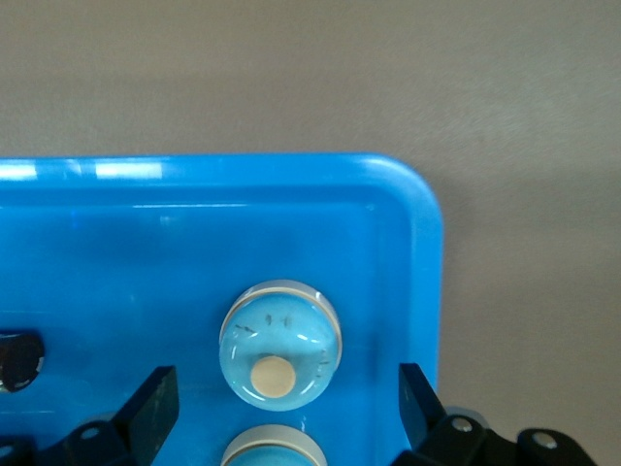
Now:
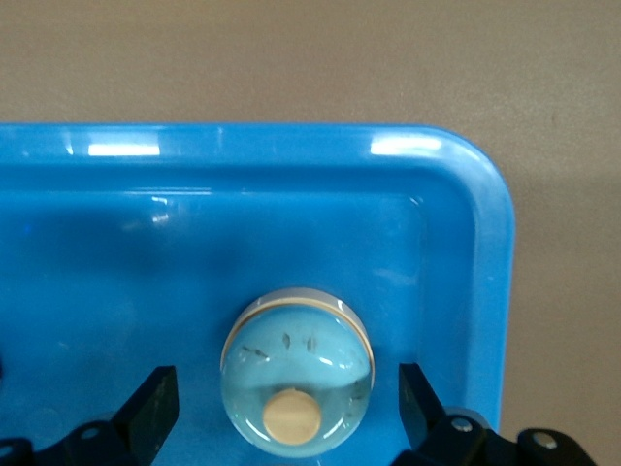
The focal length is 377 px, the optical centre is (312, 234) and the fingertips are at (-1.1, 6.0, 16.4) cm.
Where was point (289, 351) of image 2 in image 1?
[270, 327]
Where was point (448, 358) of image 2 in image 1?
[397, 333]
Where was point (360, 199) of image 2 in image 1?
[329, 207]
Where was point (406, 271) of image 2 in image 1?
[365, 265]
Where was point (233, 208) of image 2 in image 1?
[227, 217]
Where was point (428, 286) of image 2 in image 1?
[383, 277]
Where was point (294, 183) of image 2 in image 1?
[276, 196]
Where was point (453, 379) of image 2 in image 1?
[401, 350]
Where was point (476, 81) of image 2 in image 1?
[419, 112]
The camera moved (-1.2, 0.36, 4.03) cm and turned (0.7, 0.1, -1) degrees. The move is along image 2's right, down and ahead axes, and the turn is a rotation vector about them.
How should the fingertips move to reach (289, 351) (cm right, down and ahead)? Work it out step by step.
Same point in image 1: (270, 327)
Lens distortion: small
Without the rotation = (270, 327) rotated by (-0.7, -0.1, 1) degrees = (268, 331)
Shift in x = 268 - 289 = -21 px
Pixels from centre = 268 - 312 = -44 px
Depth = (focal length × move right - pixels from centre × move ahead) / shift = (377 × (-1.2) - (-44) × 4.03) / (-21) = (-452.4 - (-177.32)) / (-21) = -275.08 / (-21) = 13.1 cm
Right of the camera = (x - centre x) × depth / focal length = (289 - 312) × 13.1 / 377 = -0.8 cm
Down from the camera = (y - centre y) × depth / focal length = (351 - 234) × 13.1 / 377 = 4.1 cm
Offset = (right, down, depth) - fingertips = (-0.8, 4.1, 13.1) - (-1.1, 6.0, 16.4) = (0.3, -1.9, -3.3) cm
If I closed now, would that point be between the fingertips? no
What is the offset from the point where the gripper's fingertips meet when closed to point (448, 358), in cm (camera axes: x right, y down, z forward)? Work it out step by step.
Same point in image 1: (397, 333)
Lens distortion: small
Without the rotation = (397, 333) rotated by (-0.7, -0.1, 1) degrees = (395, 339)
Shift in x = 395 - 448 = -53 px
Pixels from centre = 395 - 312 = 83 px
Depth = (focal length × move right - pixels from centre × move ahead) / shift = (377 × (-1.2) - 83 × 4.03) / (-53) = (-452.4 - 334.49) / (-53) = -786.89 / (-53) = 14.8 cm
Right of the camera = (x - centre x) × depth / focal length = (448 - 312) × 14.8 / 377 = 5.3 cm
Down from the camera = (y - centre y) × depth / focal length = (358 - 234) × 14.8 / 377 = 4.9 cm
Offset = (right, down, depth) - fingertips = (5.3, 4.9, 14.8) - (-1.1, 6.0, 16.4) = (6.4, -1.1, -1.6) cm
If I closed now, would that point be between the fingertips? no
